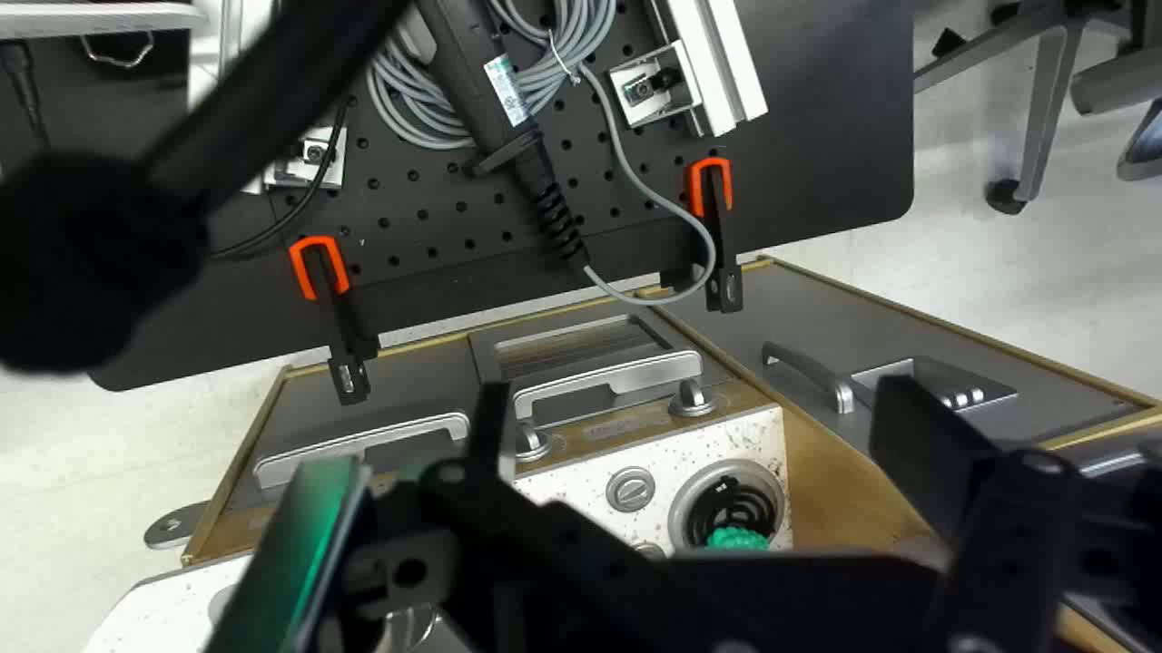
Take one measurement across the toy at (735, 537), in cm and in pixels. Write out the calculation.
Real size ≈ 6.9 cm
Endpoints: (707, 537), (768, 539)
Size in pixels = √((768 - 707)² + (539 - 537)²) = 61 px
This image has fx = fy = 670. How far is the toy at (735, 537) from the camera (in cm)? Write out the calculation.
Distance from the camera = focal length · real size / size in pixels = 670 · 6.9 / 61 = 75.8 cm
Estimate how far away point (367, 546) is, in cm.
10.6
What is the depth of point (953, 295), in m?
1.434
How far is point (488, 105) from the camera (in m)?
0.379
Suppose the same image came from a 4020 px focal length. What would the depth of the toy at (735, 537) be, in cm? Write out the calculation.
Distance from the camera = focal length · real size / size in pixels = 4020 · 6.9 / 61 = 454.7 cm
